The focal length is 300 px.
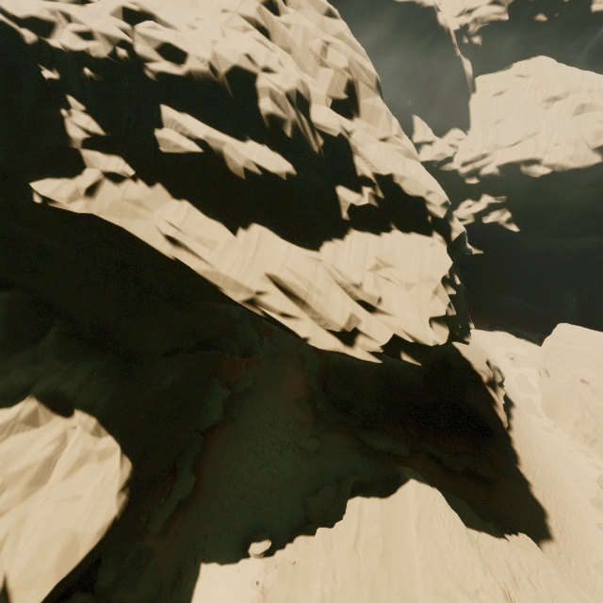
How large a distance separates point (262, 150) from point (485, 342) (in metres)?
53.8

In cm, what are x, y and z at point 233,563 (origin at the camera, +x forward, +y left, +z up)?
(1505, 341, -1310)

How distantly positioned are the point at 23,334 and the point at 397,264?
1775 centimetres

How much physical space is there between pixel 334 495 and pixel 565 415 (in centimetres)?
2889

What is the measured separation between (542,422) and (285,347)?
29.4 m

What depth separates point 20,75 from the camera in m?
12.1

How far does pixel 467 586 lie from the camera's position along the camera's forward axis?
11.2 meters

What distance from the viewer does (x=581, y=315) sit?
60.3m

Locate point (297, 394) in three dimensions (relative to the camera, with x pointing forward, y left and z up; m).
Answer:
(27.28, 0.38, -8.40)

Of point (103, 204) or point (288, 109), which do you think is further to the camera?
point (288, 109)

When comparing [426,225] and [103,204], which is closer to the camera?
[103,204]

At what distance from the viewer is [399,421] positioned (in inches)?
1056

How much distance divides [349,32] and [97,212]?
16181mm

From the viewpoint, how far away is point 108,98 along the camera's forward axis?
40.1 feet

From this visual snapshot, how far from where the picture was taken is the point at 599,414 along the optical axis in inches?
1190

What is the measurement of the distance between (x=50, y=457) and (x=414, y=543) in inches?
579

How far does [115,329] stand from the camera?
14781mm

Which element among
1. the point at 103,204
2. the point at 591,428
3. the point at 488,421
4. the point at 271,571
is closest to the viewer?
the point at 103,204

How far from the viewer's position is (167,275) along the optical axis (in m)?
14.0

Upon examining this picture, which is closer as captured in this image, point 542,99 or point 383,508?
point 383,508

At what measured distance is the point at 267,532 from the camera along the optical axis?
16031 mm

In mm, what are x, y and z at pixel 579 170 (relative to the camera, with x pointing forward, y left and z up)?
(45938, -42420, 20026)

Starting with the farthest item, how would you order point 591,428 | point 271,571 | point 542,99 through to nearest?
point 542,99, point 591,428, point 271,571
